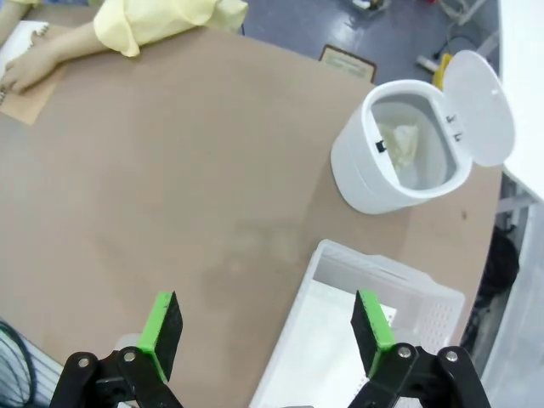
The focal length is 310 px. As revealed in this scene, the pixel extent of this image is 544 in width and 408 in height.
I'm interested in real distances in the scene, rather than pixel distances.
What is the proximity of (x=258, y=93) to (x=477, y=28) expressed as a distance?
7.234ft

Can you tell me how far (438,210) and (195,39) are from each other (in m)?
0.469

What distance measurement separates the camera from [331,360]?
38.8cm

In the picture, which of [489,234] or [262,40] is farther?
[262,40]

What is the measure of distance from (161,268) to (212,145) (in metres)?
0.181

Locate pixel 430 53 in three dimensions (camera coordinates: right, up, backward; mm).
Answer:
(937, 944, -1505)

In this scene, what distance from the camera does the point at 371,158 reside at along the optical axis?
0.293 m

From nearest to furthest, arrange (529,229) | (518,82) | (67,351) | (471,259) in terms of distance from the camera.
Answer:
(67,351) < (471,259) < (518,82) < (529,229)

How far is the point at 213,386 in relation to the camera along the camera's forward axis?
14.71 inches

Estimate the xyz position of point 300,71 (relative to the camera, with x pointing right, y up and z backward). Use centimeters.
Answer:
(4.2, 21.5, -44.1)

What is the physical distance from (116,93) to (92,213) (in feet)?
0.629

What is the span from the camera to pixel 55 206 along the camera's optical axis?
39.0 centimetres

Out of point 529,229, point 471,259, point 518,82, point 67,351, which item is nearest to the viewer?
point 67,351

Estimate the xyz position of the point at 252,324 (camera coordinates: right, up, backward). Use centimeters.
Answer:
(-2.7, -14.8, -38.9)

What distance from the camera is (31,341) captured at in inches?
14.12

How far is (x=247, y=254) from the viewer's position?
400mm

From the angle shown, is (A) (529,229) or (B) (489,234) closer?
(B) (489,234)

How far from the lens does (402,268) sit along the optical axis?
0.335 m

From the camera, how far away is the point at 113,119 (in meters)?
0.413

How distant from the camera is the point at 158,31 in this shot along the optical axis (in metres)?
0.398

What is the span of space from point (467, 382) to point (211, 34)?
1.738 ft

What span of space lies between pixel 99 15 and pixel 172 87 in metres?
0.187
